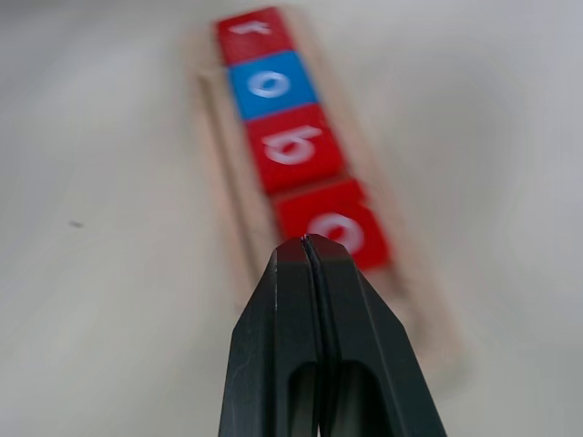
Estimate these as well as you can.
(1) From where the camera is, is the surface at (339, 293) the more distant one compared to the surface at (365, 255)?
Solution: No.
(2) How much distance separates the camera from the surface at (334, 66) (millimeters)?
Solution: 164
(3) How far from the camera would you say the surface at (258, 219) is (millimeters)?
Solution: 136
